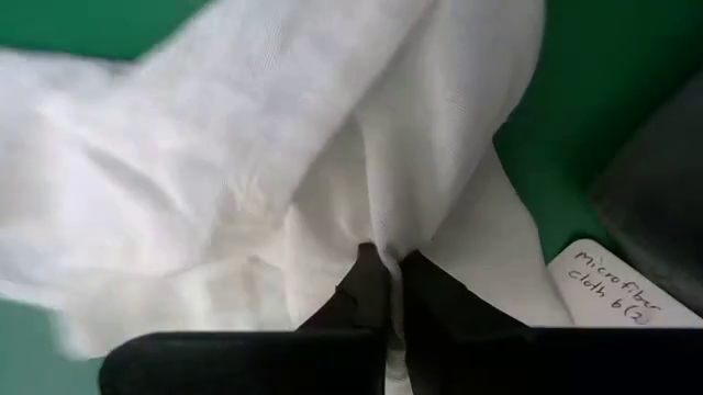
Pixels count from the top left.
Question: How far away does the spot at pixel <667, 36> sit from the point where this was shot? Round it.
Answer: Approx. 4 inches.

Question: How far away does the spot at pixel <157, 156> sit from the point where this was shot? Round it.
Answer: Approx. 5 inches.

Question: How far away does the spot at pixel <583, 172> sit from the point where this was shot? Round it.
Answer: Approx. 5 inches.

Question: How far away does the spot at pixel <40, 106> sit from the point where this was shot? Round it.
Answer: Approx. 6 inches.

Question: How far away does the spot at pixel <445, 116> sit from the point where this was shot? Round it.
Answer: Approx. 4 inches.

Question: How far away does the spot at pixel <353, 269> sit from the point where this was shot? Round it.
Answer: Approx. 3 inches.

